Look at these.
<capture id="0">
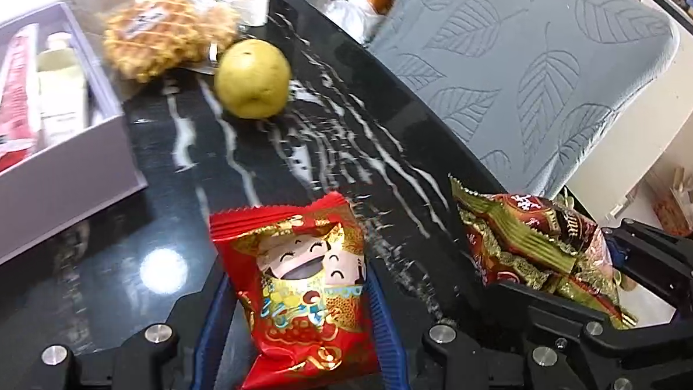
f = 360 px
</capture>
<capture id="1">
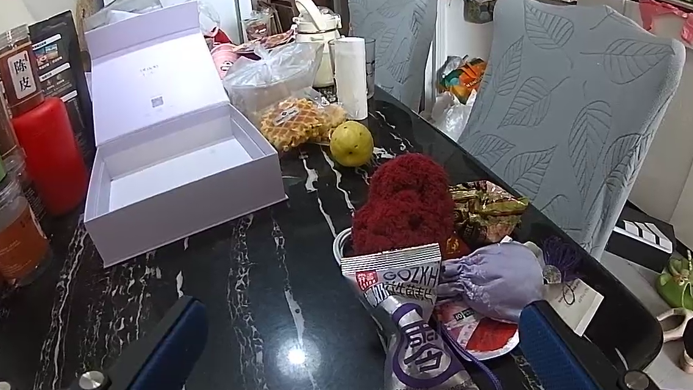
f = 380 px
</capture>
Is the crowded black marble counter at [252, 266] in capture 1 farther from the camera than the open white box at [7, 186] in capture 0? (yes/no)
yes
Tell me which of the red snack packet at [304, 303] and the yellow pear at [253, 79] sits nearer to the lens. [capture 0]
the red snack packet
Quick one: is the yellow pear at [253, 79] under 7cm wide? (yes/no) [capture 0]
yes
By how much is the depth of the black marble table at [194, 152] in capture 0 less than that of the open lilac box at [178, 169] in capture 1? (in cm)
25.2cm
